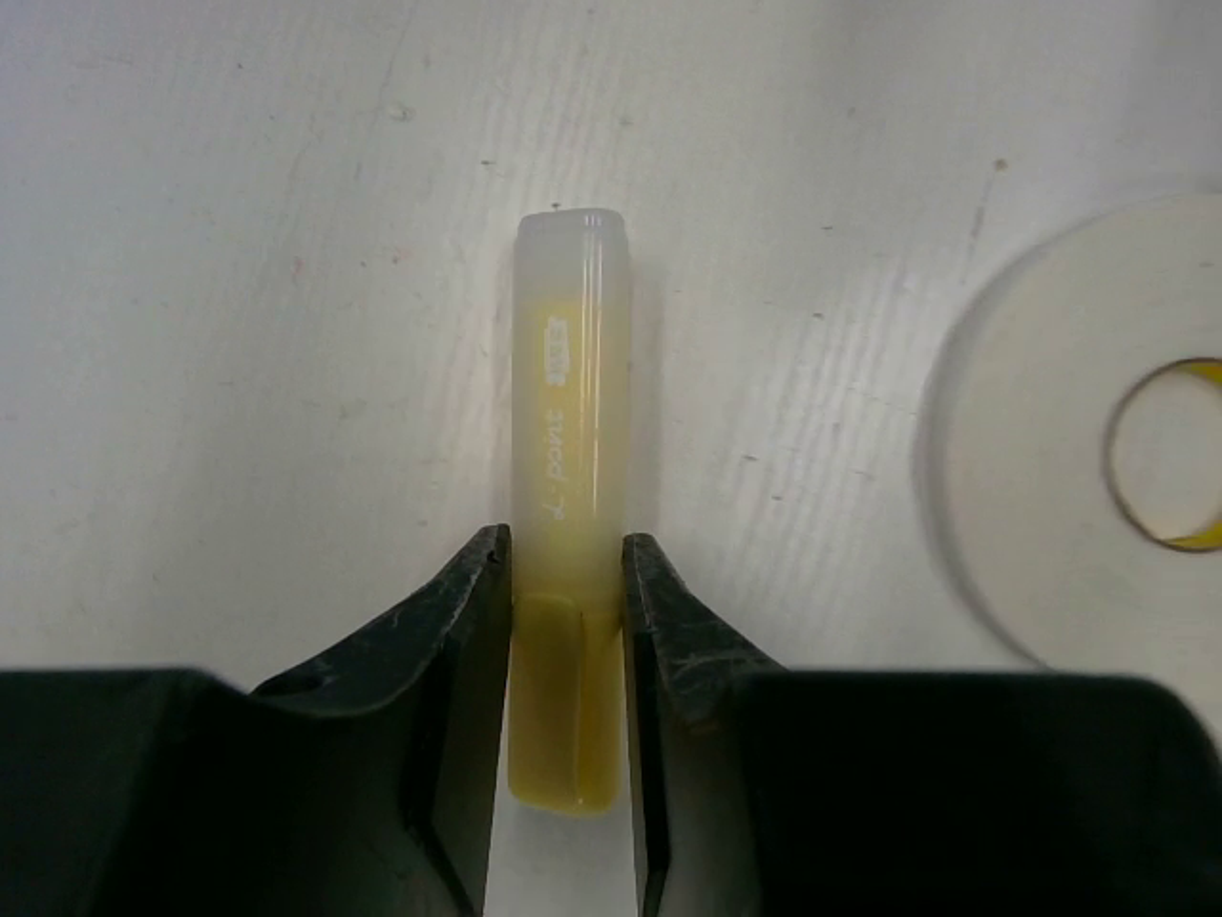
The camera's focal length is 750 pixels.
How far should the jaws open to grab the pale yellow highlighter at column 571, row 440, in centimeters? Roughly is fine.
2 cm
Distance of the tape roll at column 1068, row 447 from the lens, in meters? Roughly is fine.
0.16 m
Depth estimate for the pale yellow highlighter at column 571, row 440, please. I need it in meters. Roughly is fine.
0.14 m
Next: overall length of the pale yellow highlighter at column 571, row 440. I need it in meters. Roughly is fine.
0.12 m
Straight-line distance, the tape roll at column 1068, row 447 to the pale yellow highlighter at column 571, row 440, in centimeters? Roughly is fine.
11 cm
